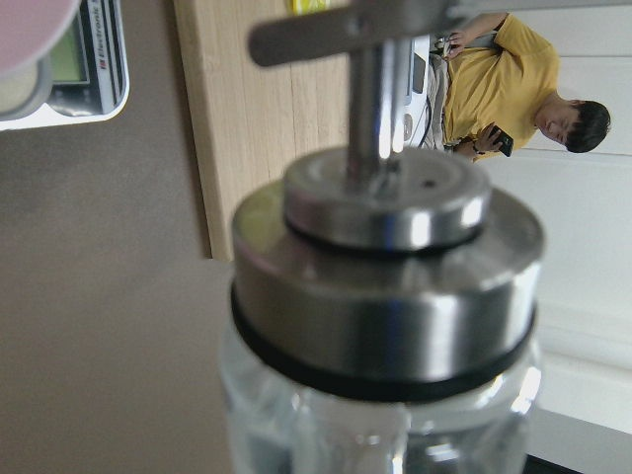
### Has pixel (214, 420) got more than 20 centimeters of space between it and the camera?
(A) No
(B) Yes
(B) Yes

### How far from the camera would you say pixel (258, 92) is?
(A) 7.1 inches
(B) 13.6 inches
(B) 13.6 inches

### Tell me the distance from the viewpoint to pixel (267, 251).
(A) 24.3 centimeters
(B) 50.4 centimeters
(A) 24.3 centimeters

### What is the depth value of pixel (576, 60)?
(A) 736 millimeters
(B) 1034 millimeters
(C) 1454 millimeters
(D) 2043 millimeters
(D) 2043 millimeters

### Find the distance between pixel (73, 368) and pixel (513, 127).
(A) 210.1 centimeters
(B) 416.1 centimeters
(A) 210.1 centimeters

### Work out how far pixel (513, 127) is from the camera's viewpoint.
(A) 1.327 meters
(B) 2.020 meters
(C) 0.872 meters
(B) 2.020 meters

